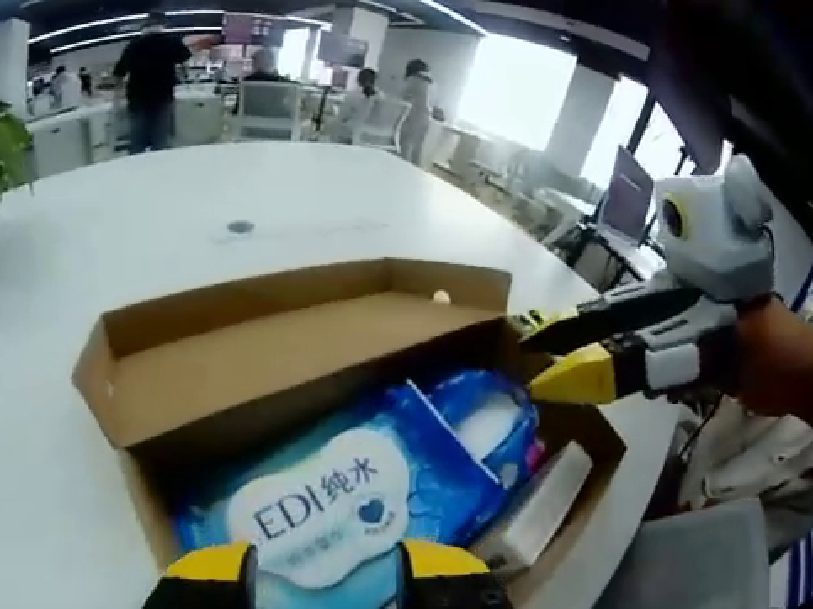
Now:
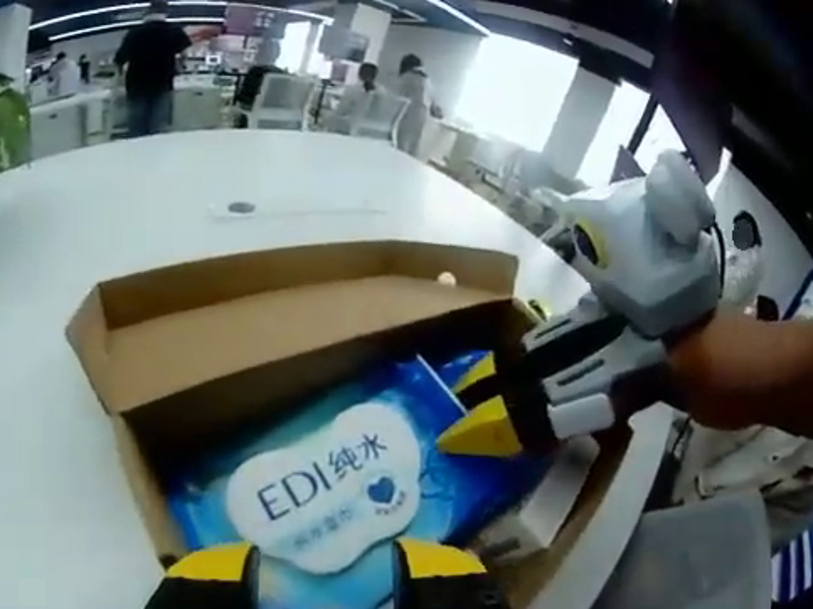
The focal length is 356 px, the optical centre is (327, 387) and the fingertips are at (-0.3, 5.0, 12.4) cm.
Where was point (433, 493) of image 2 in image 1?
[421, 513]
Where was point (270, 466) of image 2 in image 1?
[267, 490]
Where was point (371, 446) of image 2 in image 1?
[362, 470]
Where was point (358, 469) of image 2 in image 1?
[349, 491]
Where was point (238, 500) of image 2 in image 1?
[237, 521]
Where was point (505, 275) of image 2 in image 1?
[499, 292]
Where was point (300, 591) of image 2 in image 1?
[294, 604]
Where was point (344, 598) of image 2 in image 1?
out of view
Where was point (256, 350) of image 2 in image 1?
[252, 383]
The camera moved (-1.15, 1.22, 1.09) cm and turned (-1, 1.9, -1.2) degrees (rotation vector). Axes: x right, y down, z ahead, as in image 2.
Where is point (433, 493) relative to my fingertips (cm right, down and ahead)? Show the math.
Same point in image 1: (421, 513)
Lens distortion: small
Without the rotation = (421, 513) rotated by (1, -1.9, 1.2) degrees = (405, 507)
Disparity in x = 405 - 433 = -28 px
Pixels from centre = 405 - 327 = 78 px
Depth = (focal length * move right - pixels from centre * move ahead) / disparity = (356 * (-1.15) - 78 * 1.09) / (-28) = (-409.4 - 85.02) / (-28) = -494.42 / (-28) = 17.7 cm
Right of the camera: about 5.6 cm
Down from the camera: about 5.6 cm
Offset = (right, down, depth) - fingertips = (5.6, 5.6, 17.7) - (-0.3, 5.0, 12.4) = (5.9, 0.6, 5.3) cm
Between the fingers? no
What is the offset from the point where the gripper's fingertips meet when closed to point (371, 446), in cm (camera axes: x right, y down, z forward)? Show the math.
Same point in image 1: (362, 470)
Lens distortion: small
Without the rotation = (362, 470) rotated by (1, -1.9, 1.2) degrees = (348, 464)
Disparity in x = 348 - 371 = -23 px
Pixels from centre = 348 - 327 = 21 px
Depth = (focal length * move right - pixels from centre * move ahead) / disparity = (356 * (-1.15) - 21 * 1.09) / (-23) = (-409.4 - 22.89) / (-23) = -432.29 / (-23) = 18.8 cm
Right of the camera = (x - centre x) * depth / focal length = (371 - 327) * 18.8 / 356 = 2.3 cm
Down from the camera = (y - centre y) * depth / focal length = (446 - 387) * 18.8 / 356 = 3.1 cm
Offset = (right, down, depth) - fingertips = (2.3, 3.1, 18.8) - (-0.3, 5.0, 12.4) = (2.6, -1.9, 6.4) cm
Between the fingers? no
